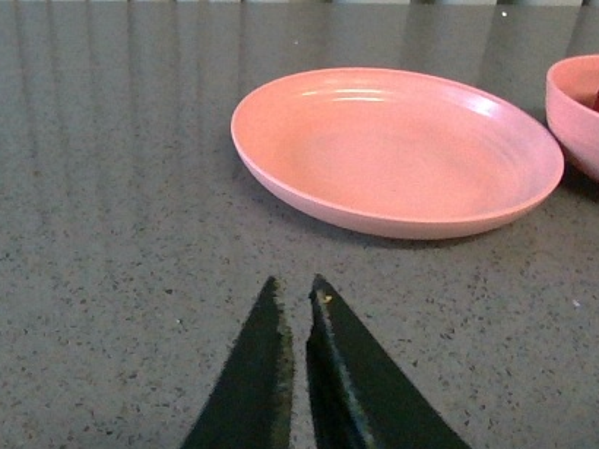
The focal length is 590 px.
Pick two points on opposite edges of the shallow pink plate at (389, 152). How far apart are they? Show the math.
Actual size ≈ 18.2 cm
Edge pixels: (231, 123), (557, 184)
Apparent size = sqrt((557 - 231)^2 + (184 - 123)^2) = 332 px
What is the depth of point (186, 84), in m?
0.491
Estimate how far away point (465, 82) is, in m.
0.499
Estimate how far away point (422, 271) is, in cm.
28.5
